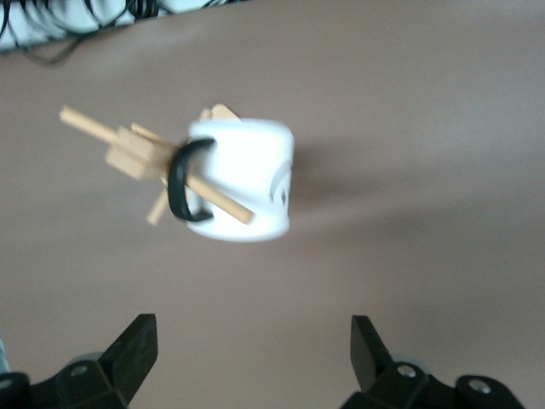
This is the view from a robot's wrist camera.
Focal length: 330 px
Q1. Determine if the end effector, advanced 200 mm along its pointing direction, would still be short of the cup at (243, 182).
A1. no

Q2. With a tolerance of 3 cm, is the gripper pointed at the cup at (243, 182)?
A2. no

